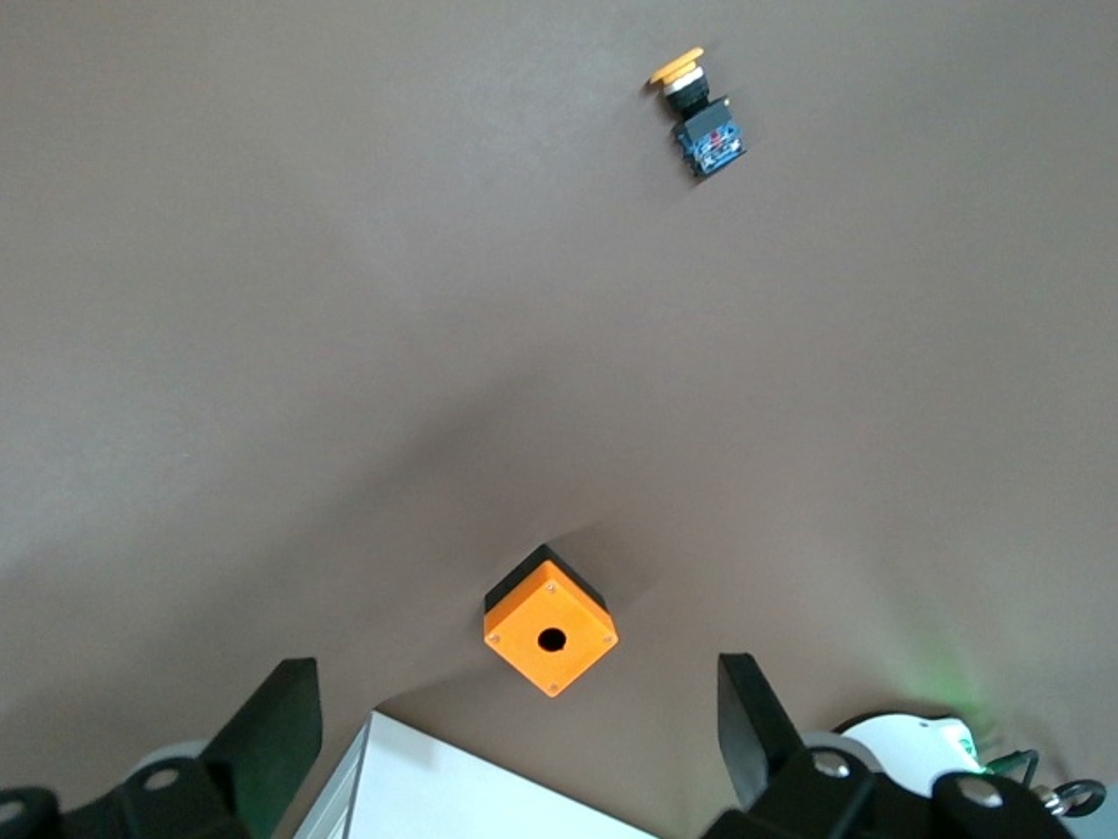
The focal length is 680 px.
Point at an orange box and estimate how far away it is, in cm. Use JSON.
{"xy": [549, 624], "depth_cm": 50.8}
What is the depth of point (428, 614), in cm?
56.3
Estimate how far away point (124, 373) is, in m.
0.49
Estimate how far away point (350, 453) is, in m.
0.52
